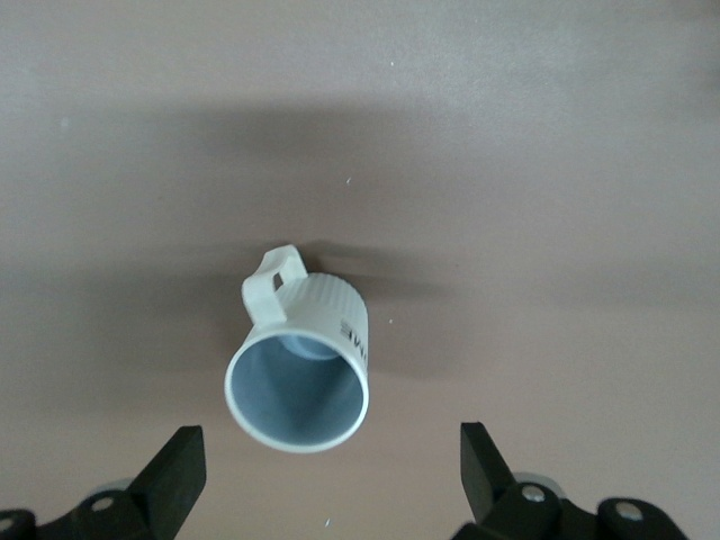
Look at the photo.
My fingers vs the cup: how far apart, left to right, in cm? Roughly is fine. Tell me briefly.
For the cup: 4 cm left.

If the gripper moves 30 cm in the direction it points, is it still short of the cup, or not? (yes/no)
no

